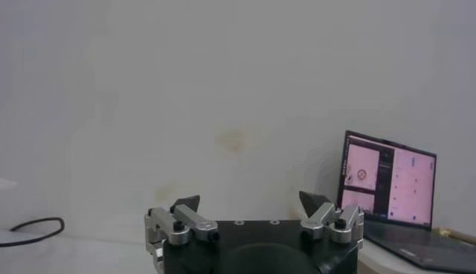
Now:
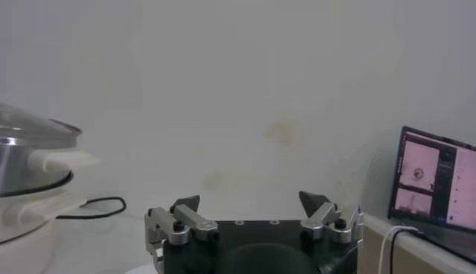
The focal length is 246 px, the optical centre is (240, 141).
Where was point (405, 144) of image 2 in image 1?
[349, 147]
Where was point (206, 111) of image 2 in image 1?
[152, 121]
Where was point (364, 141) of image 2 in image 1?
[312, 145]
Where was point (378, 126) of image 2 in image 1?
[325, 130]
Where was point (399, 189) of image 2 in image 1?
[345, 190]
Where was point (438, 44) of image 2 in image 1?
[375, 52]
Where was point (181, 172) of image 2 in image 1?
[127, 186]
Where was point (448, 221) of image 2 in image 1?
[389, 217]
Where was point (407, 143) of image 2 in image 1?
[351, 146]
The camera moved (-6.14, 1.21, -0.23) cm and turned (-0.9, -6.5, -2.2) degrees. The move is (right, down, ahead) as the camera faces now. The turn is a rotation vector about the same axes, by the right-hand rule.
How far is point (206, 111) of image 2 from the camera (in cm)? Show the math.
In image 1: (152, 121)
Lens distortion: small
With the camera's turn undone = (152, 121) rotated by (0.9, 6.5, 2.2) degrees = (183, 115)
Shift in x = 183 - 206 = -23 px
Pixels from centre = 183 - 240 = -57 px
Depth = (focal length · move right - pixels from centre · move ahead) / shift = (246 · (-6.14) - (-57) · (-0.23)) / (-23) = (-1510.44 - 13.11) / (-23) = -1523.55 / (-23) = 66.2 cm
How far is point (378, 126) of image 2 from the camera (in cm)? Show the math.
In image 1: (325, 130)
Lens distortion: small
With the camera's turn undone = (325, 130) rotated by (0.9, 6.5, 2.2) degrees = (358, 129)
Shift in x = 358 - 378 = -20 px
Pixels from centre = 358 - 240 = 118 px
Depth = (focal length · move right - pixels from centre · move ahead) / shift = (246 · (-6.14) - 118 · (-0.23)) / (-20) = (-1510.44 - (-27.14)) / (-20) = -1483.3 / (-20) = 74.2 cm
